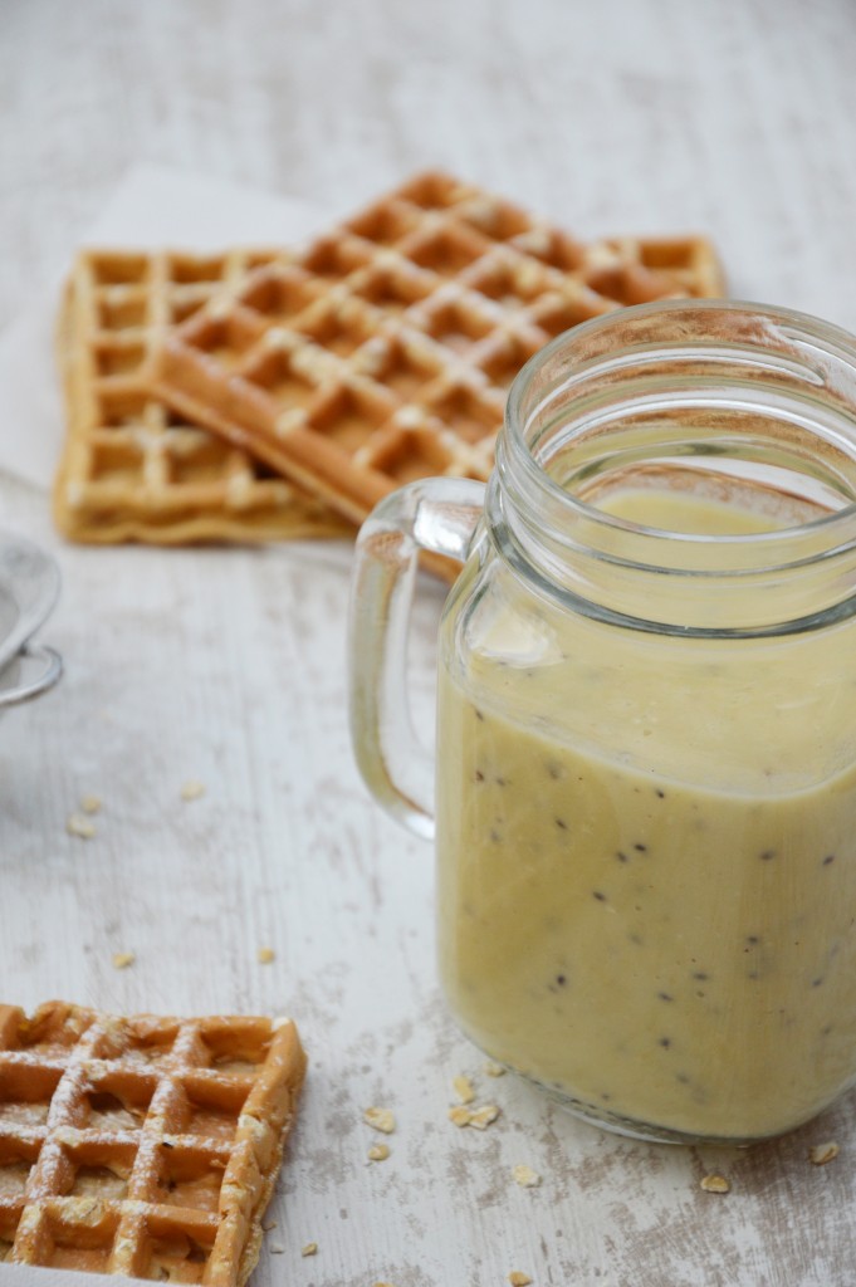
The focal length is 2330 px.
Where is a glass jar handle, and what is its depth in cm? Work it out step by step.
Pixel: (386, 636)
Edge pixels: (381, 803), (422, 479)
Apparent span = √((422 - 381)² + (803 - 479)²) = 327 px
Physical span ≈ 6.4 cm
Distance = focal length × physical span / apparent span = 2330 × 6.4 / 327 = 45.6 cm
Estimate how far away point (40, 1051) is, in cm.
46.0
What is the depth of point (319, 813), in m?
0.515
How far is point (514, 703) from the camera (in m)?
0.411
